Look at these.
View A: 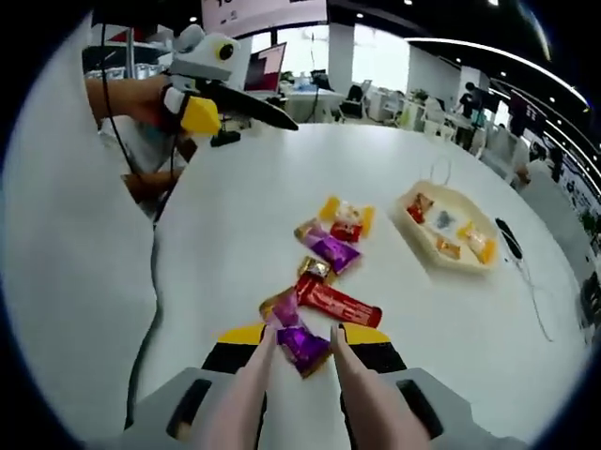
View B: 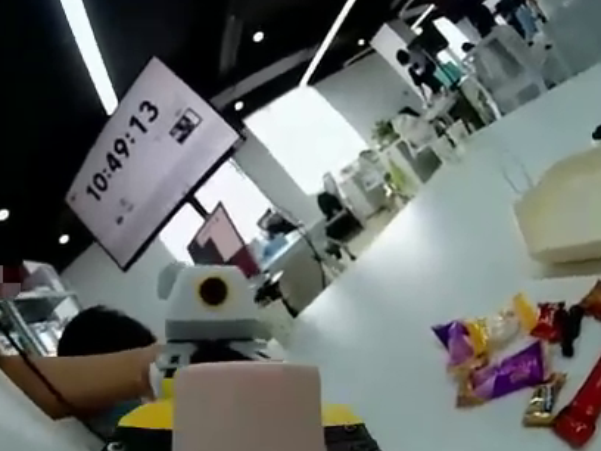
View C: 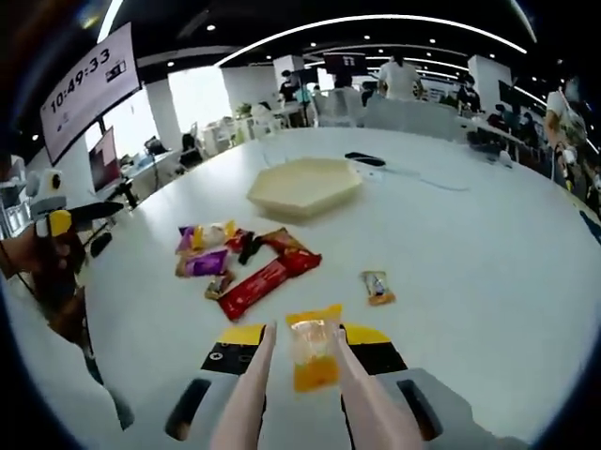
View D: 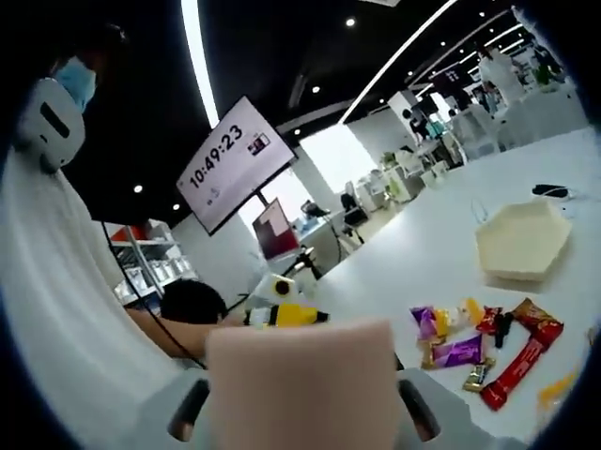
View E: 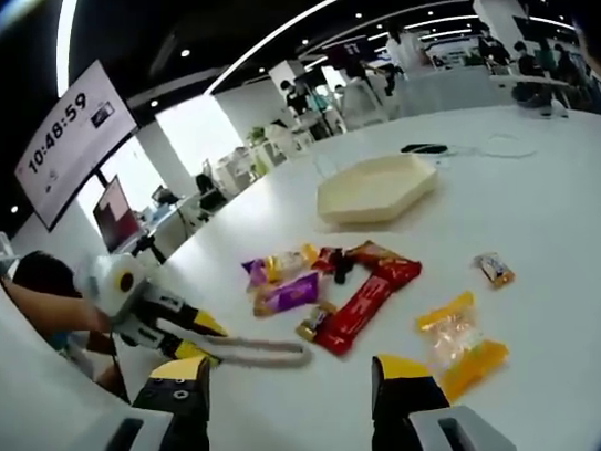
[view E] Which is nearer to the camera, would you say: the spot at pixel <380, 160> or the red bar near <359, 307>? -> The red bar near <359, 307>.
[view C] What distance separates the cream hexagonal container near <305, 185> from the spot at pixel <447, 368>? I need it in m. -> 0.369 m.
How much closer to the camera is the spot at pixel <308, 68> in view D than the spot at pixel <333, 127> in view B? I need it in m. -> 2.654 m.
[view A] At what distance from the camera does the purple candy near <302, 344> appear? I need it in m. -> 0.147 m.
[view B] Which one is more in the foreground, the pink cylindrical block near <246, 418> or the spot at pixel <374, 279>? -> The pink cylindrical block near <246, 418>.
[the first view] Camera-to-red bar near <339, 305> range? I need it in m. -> 0.182 m.
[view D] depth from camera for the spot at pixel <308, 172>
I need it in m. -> 4.796 m.
